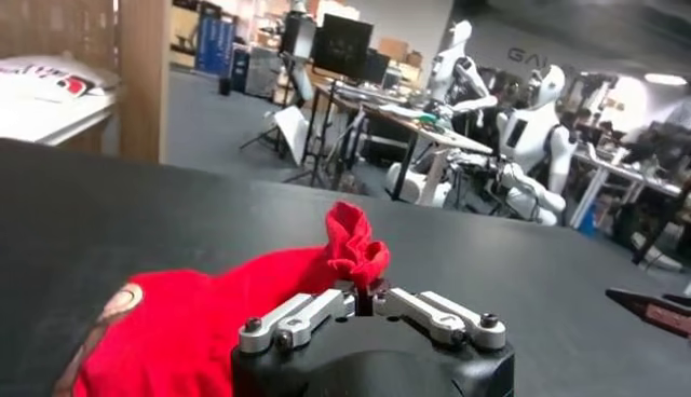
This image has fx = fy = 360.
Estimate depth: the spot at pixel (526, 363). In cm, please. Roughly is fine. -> Estimated at 37 cm.
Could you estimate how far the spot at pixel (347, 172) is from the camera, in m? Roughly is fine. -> Looks like 3.55 m.
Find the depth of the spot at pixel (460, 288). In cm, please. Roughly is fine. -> 48 cm or so.
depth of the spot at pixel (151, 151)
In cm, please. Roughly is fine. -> Depth: 100 cm.
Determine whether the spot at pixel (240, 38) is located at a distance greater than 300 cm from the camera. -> Yes
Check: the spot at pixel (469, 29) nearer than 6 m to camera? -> Yes
